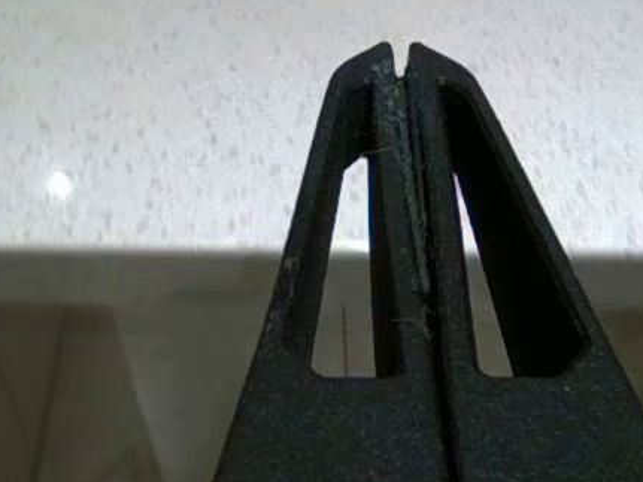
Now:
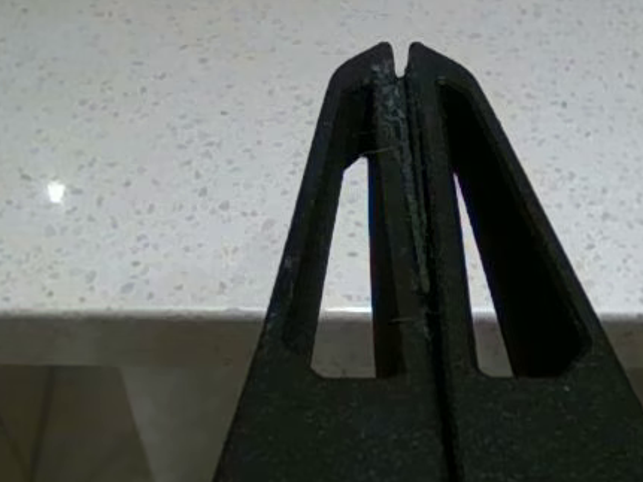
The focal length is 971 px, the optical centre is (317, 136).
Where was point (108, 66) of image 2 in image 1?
[121, 25]
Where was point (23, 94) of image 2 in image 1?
[41, 51]
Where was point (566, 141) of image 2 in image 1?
[558, 95]
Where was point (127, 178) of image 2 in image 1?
[141, 127]
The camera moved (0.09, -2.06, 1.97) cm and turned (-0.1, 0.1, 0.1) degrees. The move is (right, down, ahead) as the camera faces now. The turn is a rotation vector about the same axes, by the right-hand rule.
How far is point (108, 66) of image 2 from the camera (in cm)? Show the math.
Match in image 1: (121, 25)
Lens distortion: small
Without the rotation = (121, 25) rotated by (0.1, -0.1, -0.1) degrees = (119, 24)
Disparity in y = 24 - 66 = -42 px
Pixels from centre = 24 - 136 = -112 px
Depth = (focal length × move down - pixels from centre × move ahead) / disparity = (971 × (-2.06) - (-112) × 1.97) / (-42) = (-2000.26 - (-220.64)) / (-42) = -1779.62 / (-42) = 42.4 cm
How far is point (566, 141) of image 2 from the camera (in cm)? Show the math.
Match in image 1: (558, 95)
Lens distortion: small
Without the rotation = (558, 95) rotated by (0.1, -0.1, -0.1) degrees = (556, 93)
Disparity in y = 93 - 141 = -48 px
Pixels from centre = 93 - 136 = -43 px
Depth = (focal length × move down - pixels from centre × move ahead) / disparity = (971 × (-2.06) - (-43) × 1.97) / (-48) = (-2000.26 - (-84.71)) / (-48) = -1915.55 / (-48) = 39.9 cm
